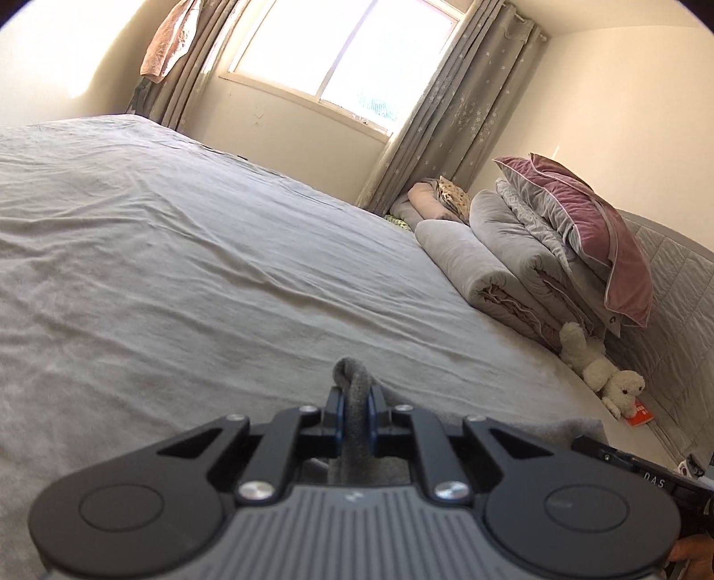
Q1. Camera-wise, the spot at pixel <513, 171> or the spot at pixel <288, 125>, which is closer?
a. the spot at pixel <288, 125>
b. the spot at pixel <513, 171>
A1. b. the spot at pixel <513, 171>

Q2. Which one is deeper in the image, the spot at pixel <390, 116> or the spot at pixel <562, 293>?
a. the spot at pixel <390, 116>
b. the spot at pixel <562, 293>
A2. a. the spot at pixel <390, 116>

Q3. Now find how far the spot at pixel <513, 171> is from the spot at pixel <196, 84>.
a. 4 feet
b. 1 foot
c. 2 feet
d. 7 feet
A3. d. 7 feet

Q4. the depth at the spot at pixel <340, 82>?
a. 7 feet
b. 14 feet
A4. a. 7 feet

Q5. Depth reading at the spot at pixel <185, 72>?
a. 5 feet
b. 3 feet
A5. a. 5 feet

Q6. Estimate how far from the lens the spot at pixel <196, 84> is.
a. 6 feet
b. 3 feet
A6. a. 6 feet

